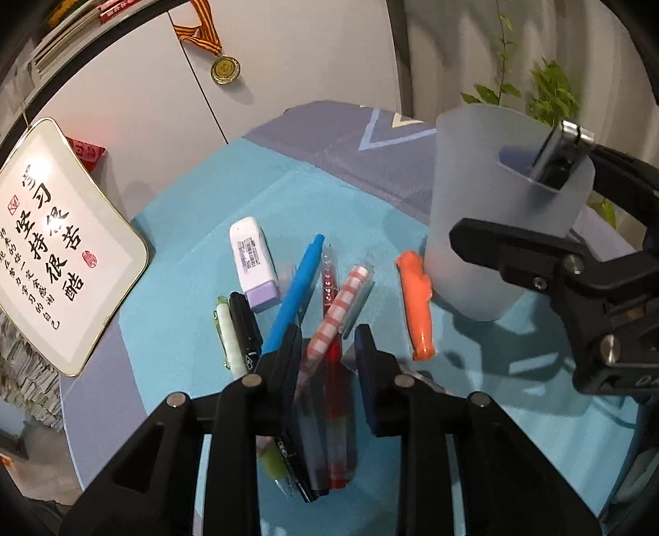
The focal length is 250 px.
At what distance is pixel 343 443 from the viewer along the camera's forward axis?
0.104m

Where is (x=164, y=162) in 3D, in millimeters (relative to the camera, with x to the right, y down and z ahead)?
(-348, -223, 418)

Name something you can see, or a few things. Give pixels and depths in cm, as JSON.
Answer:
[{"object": "orange cutter", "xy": [416, 305], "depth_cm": 13.3}, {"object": "white-purple eraser", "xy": [255, 264], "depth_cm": 16.4}, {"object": "pale green pen", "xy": [228, 338], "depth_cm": 14.4}, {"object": "red pen", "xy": [336, 371], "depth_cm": 12.2}, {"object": "blue pen", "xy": [294, 293], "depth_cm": 14.6}, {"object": "red-checked pen", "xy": [338, 313], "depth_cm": 13.2}]

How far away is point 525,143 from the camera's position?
0.092m

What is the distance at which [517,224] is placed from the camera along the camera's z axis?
68 millimetres

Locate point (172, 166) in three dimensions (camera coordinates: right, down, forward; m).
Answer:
(-0.336, -0.217, 0.435)

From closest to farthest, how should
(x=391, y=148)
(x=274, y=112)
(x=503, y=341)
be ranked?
(x=503, y=341) → (x=391, y=148) → (x=274, y=112)

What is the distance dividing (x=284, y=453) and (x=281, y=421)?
0.211 ft

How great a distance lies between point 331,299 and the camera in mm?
151

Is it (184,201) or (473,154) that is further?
(184,201)

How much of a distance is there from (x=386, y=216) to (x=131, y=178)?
1.710 feet

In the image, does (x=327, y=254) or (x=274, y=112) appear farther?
(x=274, y=112)

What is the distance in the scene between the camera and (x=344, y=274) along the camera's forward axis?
16.4 centimetres

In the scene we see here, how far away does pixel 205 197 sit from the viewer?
0.851 feet

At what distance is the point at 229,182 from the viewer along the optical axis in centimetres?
26.4

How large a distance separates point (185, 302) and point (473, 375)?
20.5 centimetres

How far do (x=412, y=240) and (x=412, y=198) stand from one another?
0.145 feet

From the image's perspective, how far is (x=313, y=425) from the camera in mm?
113
